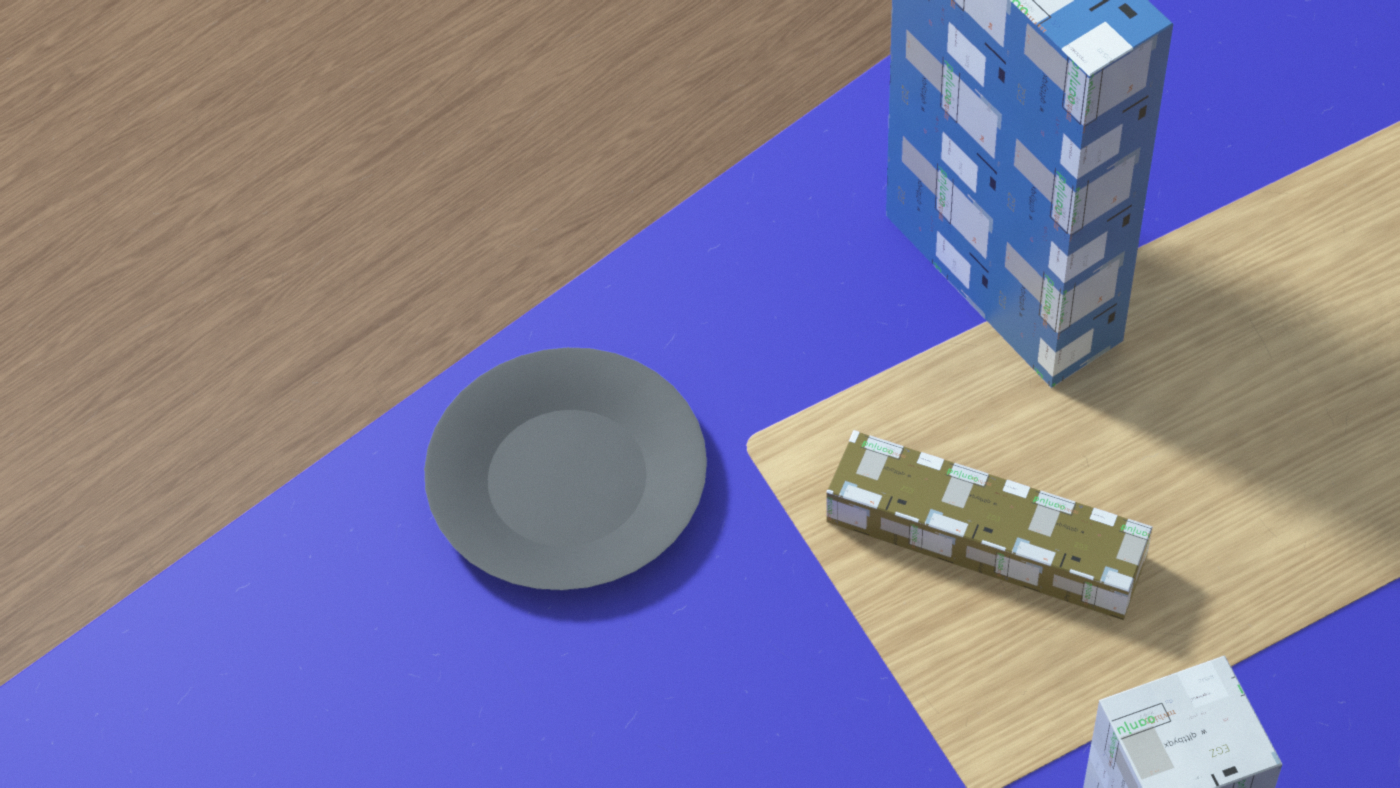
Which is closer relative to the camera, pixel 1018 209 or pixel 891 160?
pixel 1018 209

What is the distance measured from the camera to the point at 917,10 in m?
1.67

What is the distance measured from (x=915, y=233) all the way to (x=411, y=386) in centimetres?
104.7

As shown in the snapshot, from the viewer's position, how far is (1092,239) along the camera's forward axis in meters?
1.68

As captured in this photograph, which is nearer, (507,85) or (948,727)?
(948,727)

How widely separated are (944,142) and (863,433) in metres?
0.19

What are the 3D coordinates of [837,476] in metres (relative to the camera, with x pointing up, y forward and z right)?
(-0.051, 1.725, 0.084)

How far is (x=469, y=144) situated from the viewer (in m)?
2.96

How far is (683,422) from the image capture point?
177.8 cm

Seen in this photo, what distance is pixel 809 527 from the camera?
175.0 cm

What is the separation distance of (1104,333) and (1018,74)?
247mm

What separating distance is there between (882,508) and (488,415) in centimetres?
26.5

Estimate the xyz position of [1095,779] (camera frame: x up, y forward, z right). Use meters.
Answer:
(-0.210, 1.531, 0.216)

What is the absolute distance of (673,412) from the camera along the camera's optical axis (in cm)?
178.3

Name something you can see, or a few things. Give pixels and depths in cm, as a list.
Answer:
- box (1028,160): 165.0 cm

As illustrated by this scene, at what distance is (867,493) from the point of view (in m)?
1.72

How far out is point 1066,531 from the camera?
1.70m

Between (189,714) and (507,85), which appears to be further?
(507,85)
